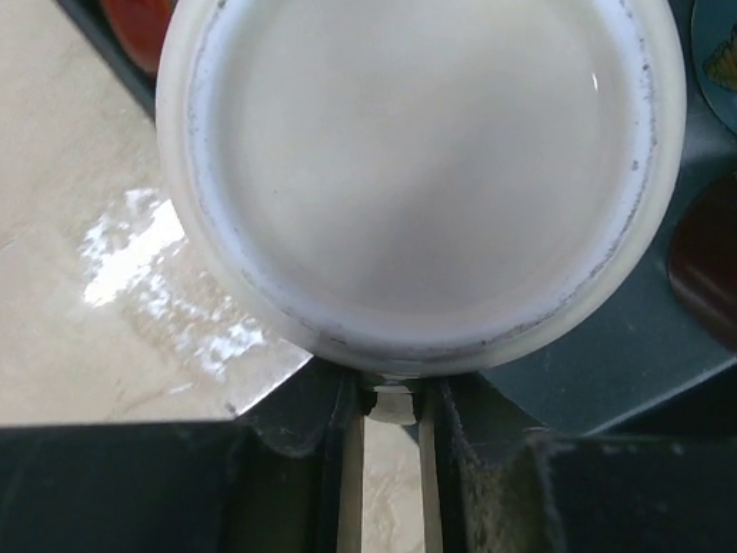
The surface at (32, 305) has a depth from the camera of 22.6 centimeters.
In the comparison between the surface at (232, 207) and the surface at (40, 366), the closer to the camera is the surface at (232, 207).
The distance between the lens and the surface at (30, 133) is 20.0 centimeters.
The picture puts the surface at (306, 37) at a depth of 7.8 centimeters.
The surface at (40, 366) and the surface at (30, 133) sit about 9.5 centimeters from each other.
